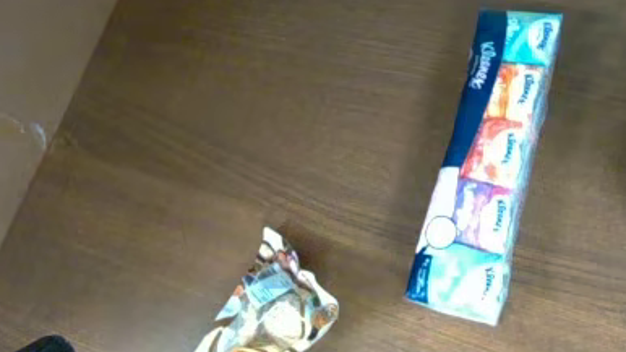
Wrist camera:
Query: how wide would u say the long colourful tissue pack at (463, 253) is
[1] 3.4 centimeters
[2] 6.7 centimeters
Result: [2] 6.7 centimeters
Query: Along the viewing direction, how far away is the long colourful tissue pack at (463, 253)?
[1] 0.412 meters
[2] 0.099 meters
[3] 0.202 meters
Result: [1] 0.412 meters
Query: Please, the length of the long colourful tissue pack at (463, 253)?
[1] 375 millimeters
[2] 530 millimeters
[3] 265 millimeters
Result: [3] 265 millimeters
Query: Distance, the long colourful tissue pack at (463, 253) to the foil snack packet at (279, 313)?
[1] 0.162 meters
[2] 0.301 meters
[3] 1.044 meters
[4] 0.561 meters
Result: [1] 0.162 meters
